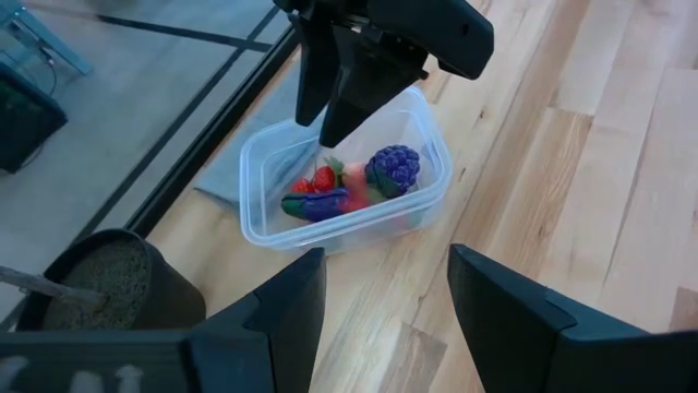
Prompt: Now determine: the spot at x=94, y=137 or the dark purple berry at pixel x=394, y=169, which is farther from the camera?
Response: It would be the spot at x=94, y=137.

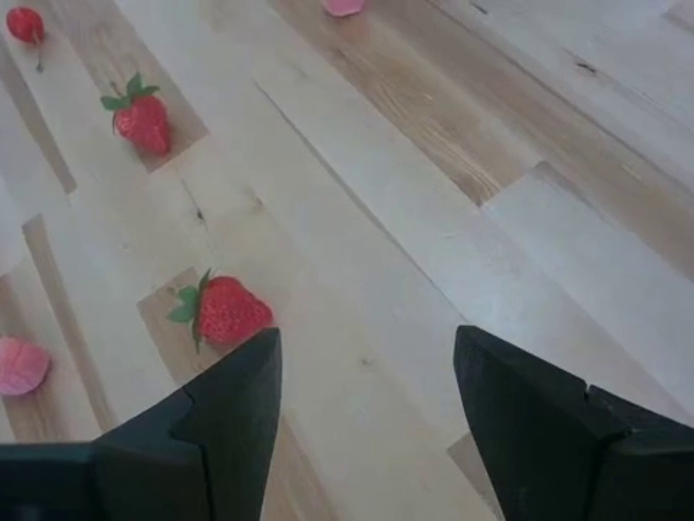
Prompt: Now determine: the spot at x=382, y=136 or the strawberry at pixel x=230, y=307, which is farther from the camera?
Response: It would be the spot at x=382, y=136.

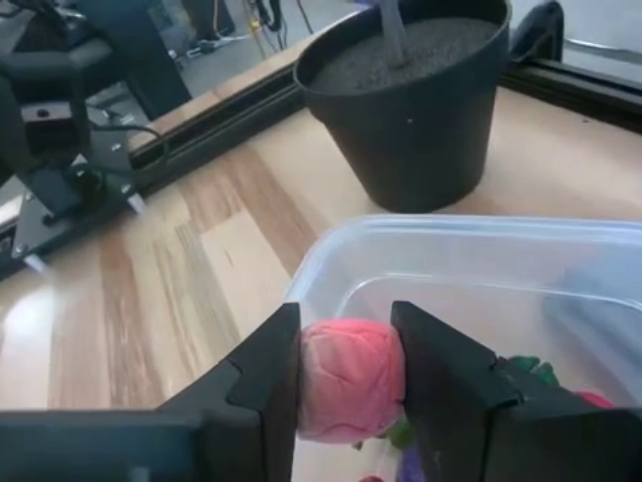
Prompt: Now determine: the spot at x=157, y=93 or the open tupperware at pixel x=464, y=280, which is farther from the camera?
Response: It would be the spot at x=157, y=93.

